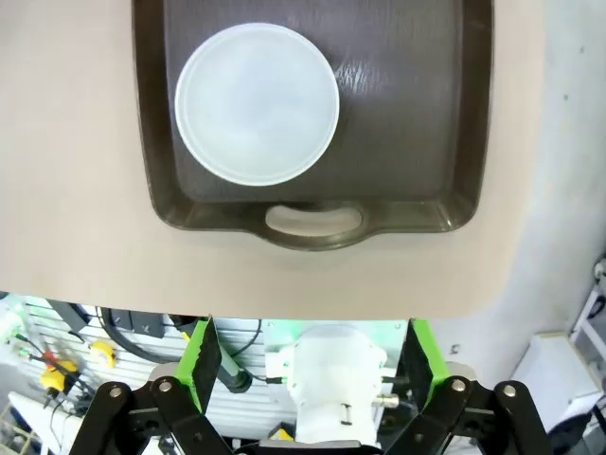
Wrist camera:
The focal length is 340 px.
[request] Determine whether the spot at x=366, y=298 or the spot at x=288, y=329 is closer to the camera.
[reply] the spot at x=366, y=298
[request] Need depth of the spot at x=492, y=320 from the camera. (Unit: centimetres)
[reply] 149.7 centimetres
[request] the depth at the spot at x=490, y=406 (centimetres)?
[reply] 8.9 centimetres
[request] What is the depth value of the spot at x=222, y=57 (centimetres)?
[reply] 24.5 centimetres
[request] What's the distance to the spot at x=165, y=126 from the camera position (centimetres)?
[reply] 27.3 centimetres
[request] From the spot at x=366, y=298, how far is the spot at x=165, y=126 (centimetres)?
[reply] 25.8 centimetres
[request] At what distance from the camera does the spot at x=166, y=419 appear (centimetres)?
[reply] 8.1 centimetres
